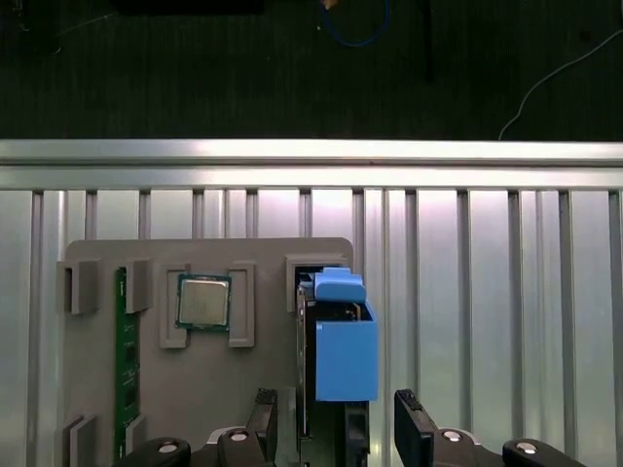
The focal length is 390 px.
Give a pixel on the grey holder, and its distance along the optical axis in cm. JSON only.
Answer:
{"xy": [209, 390], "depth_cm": 27.2}

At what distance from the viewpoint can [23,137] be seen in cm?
108.2

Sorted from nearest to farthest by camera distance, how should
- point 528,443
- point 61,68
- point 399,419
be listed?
1. point 528,443
2. point 399,419
3. point 61,68

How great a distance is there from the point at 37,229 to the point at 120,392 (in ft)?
0.444

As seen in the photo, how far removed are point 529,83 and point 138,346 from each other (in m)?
1.267

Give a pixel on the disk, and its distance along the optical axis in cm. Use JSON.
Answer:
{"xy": [346, 351], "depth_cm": 12.6}

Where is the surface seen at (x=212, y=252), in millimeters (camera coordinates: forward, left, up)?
(274, 70, -10)

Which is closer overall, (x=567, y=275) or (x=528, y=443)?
(x=528, y=443)

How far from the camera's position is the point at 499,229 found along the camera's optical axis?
0.289m

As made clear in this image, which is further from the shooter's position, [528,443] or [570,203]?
[570,203]

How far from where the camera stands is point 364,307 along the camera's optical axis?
136 mm

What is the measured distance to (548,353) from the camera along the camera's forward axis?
286mm

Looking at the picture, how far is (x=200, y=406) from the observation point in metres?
0.271

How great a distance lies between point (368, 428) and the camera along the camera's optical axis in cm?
13.0

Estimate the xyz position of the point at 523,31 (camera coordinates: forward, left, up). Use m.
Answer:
(1.135, -0.631, 0.615)

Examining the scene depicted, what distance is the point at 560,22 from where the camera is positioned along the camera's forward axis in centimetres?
114.4

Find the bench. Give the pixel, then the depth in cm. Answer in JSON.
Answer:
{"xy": [487, 341], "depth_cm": 28.6}

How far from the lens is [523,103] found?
3.682 ft

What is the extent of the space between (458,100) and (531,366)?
3.277 ft

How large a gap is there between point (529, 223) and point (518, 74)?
1.058 meters
